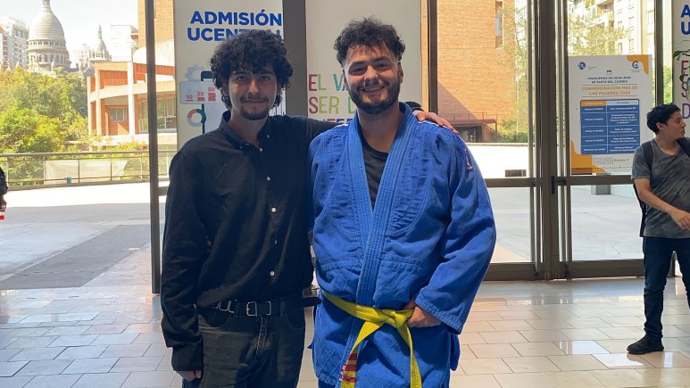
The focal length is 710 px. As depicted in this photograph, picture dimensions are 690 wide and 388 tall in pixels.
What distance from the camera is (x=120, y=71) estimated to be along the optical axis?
3173 cm

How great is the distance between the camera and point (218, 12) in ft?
20.8

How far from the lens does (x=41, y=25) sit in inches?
1610

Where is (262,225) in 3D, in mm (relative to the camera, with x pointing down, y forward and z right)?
(93, 2115, -245)

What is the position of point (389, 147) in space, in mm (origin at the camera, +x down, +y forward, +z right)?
(-133, 2033, 128)

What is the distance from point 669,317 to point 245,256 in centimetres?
454

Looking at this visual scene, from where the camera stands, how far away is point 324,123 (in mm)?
2420

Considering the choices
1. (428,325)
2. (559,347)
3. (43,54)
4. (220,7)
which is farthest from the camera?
(43,54)

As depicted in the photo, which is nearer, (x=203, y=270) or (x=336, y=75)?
(x=203, y=270)

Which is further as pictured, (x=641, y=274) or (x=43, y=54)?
(x=43, y=54)

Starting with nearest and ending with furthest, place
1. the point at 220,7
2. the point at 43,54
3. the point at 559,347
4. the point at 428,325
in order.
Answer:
the point at 428,325
the point at 559,347
the point at 220,7
the point at 43,54

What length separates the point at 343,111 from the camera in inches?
251

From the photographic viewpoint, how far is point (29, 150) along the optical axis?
24.6 metres

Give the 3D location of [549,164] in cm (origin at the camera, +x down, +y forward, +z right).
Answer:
(-30, 715, 206)

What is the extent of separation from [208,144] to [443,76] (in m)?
5.17

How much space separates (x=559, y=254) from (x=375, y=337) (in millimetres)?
5721

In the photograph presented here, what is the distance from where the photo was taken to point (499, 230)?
7225 mm

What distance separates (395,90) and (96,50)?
36.9 meters

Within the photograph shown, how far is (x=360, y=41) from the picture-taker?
2002 mm

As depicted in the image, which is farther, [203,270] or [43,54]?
[43,54]

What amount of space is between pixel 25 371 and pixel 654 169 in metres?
4.21

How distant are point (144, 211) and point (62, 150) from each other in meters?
11.1

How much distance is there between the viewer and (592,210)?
23.4 ft
